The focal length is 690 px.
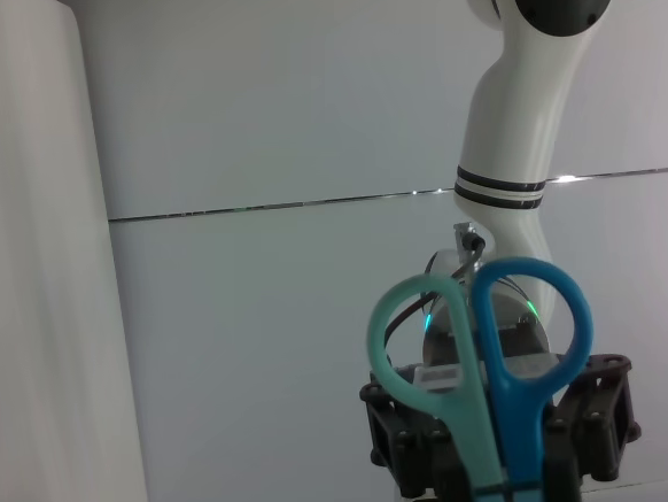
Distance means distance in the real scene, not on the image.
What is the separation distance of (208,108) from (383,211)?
0.731 feet

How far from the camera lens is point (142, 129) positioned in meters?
0.74

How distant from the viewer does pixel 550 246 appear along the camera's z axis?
81.2 centimetres

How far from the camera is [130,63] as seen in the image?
0.72 m

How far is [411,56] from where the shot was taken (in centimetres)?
75.3

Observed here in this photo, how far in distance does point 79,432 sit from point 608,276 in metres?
0.60

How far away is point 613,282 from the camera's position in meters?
0.83

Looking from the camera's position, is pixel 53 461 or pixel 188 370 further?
pixel 188 370

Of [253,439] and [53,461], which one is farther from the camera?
[253,439]

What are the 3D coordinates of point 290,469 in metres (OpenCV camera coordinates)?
(-0.052, 0.262, 0.839)

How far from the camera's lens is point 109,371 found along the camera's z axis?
68.8 centimetres

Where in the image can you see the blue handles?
[483,319]

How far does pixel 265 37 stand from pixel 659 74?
439 mm

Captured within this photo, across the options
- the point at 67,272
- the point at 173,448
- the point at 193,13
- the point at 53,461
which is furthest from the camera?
the point at 173,448

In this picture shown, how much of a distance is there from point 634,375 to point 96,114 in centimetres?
69.4

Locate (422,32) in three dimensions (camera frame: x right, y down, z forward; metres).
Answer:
(0.095, -0.234, 0.748)

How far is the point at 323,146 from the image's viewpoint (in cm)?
76.5

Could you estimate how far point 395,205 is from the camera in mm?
788
